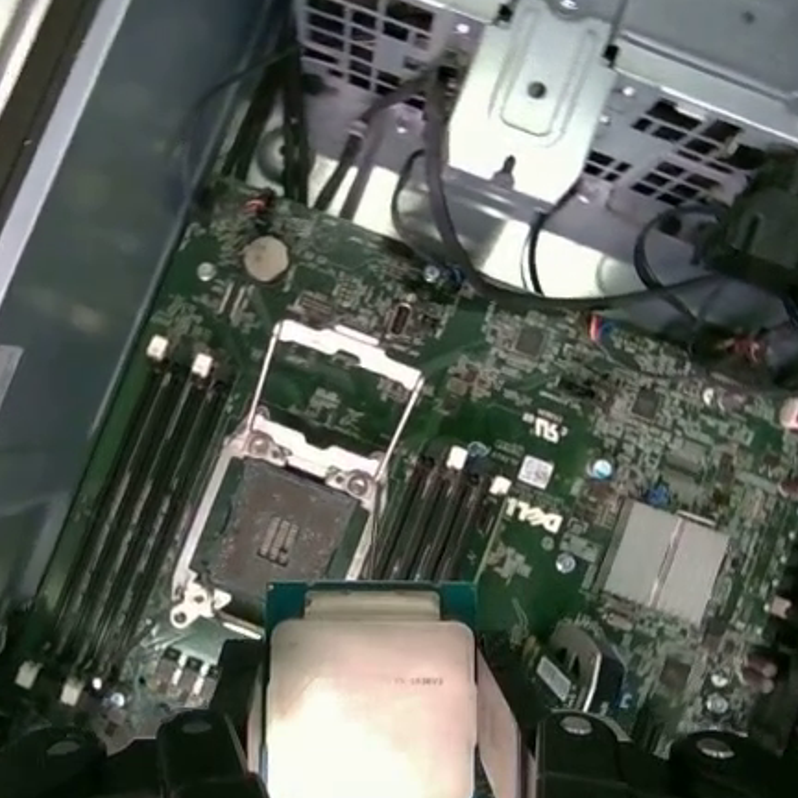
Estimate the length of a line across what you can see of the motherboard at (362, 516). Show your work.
Actual size ~ 29.9 cm
Endpoints: (104, 425), (746, 653)
Size in the image = sqrt((746 - 104)**2 + (653 - 425)**2) = 681 px
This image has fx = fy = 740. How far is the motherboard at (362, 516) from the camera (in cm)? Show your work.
Depth = focal length * actual size / size in the image = 740 * 29.9 / 681 = 32.5 cm
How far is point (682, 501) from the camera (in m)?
0.321
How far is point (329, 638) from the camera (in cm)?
15.0
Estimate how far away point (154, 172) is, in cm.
27.5
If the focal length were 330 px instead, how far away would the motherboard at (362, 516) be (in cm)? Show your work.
Depth = focal length * actual size / size in the image = 330 * 29.9 / 681 = 14.5 cm
